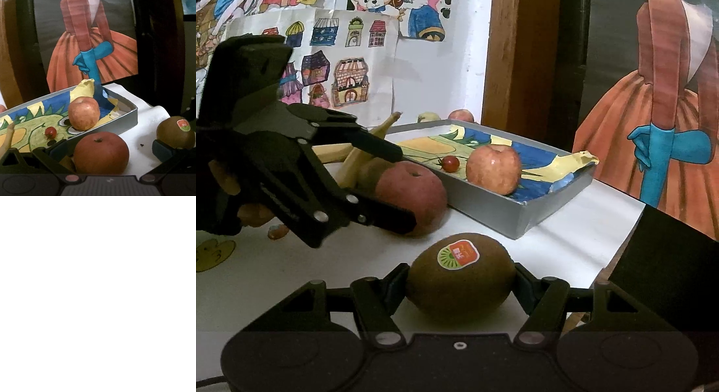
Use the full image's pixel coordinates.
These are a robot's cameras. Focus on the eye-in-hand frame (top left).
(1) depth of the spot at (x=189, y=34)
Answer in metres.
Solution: ~0.515 m
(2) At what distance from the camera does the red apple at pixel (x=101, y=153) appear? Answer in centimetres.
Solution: ~13.3 cm
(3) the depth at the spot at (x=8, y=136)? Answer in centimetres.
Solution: ~14.3 cm
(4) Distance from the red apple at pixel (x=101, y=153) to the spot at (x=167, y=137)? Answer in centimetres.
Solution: ~9.0 cm
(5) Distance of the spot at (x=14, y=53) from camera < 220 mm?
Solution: Nope
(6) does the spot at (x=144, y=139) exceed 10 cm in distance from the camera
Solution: Yep
